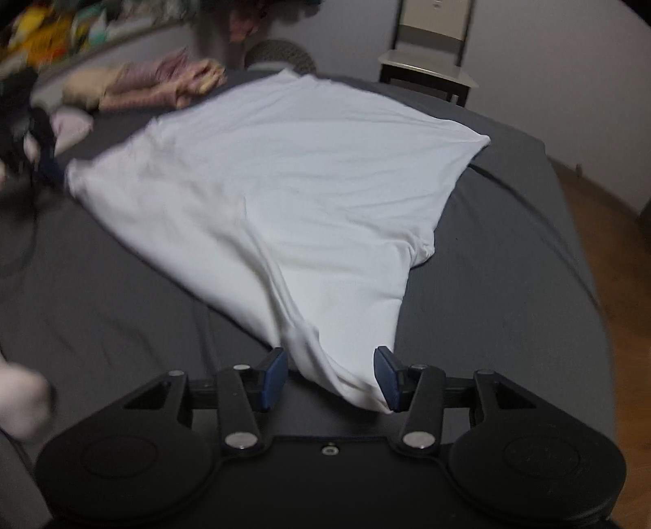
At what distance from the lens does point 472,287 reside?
0.796 feet

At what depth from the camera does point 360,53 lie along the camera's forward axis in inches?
52.02

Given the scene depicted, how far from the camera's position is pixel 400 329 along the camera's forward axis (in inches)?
8.46

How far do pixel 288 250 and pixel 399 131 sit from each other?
11.11 inches

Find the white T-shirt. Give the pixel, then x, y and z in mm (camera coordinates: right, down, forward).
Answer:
(285,183), at (-49, -103, 298)

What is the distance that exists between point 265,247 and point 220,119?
0.300 m

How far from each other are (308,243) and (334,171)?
115 mm

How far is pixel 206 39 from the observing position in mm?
1144

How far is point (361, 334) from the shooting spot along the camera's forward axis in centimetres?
20.7

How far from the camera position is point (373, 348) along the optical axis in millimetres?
203

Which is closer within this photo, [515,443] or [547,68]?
[515,443]

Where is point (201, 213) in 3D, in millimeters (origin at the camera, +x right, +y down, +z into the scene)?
(-115, -62, 243)

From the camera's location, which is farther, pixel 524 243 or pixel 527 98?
pixel 527 98

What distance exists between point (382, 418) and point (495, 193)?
311 millimetres

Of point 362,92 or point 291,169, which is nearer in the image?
point 291,169

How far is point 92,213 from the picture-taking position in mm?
260

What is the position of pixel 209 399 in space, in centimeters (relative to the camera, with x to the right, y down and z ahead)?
(-4.0, 3.8, 8.8)

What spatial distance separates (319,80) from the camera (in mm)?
517

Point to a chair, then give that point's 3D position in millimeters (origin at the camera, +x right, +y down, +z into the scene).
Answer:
(431, 65), at (454, -992, 1054)
